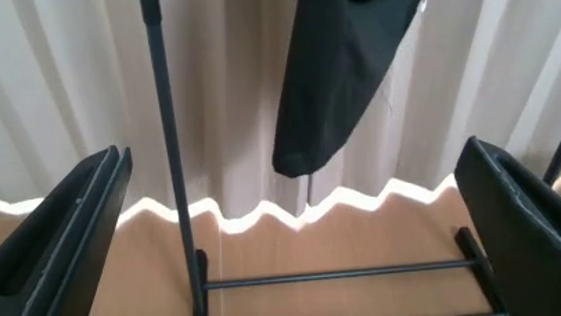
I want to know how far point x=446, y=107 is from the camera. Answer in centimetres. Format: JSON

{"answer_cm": 128.0}

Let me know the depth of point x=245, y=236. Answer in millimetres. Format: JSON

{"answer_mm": 1348}

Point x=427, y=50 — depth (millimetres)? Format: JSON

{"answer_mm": 1210}

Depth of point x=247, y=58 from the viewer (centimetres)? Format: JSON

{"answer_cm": 111.2}

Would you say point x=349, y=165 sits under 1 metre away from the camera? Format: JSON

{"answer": false}

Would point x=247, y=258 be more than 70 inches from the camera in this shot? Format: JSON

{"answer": false}

